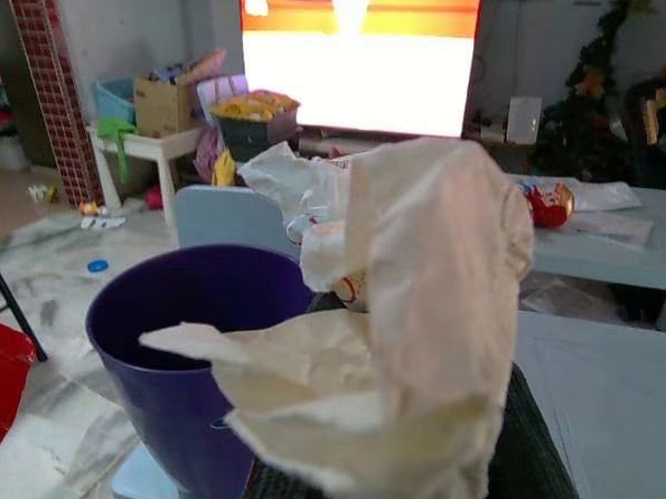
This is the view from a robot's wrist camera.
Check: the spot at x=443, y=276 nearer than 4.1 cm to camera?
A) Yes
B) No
B) No
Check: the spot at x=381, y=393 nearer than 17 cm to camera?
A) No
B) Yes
B) Yes
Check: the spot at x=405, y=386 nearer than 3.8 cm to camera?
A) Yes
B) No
B) No
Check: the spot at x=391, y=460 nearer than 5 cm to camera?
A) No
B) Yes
A) No
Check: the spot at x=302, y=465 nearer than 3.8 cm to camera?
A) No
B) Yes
A) No
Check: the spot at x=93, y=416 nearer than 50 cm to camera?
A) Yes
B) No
B) No
